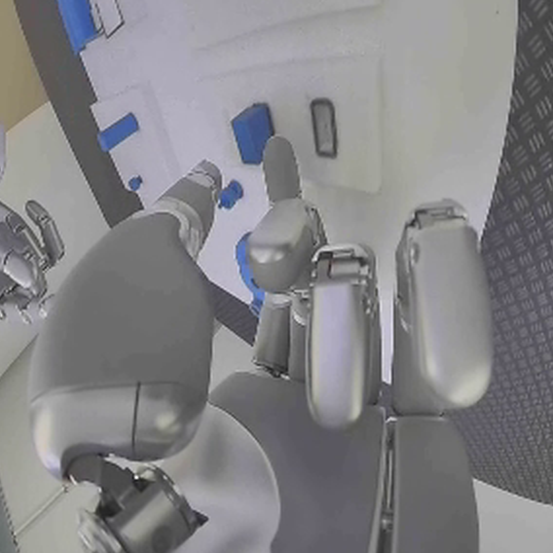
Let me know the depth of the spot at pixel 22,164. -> 919mm
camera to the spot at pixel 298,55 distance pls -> 98mm
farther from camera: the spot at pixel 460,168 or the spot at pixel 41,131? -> The spot at pixel 41,131
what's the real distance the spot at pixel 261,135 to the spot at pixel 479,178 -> 100mm
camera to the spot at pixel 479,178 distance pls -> 87mm
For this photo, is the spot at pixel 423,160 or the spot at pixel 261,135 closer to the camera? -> The spot at pixel 423,160
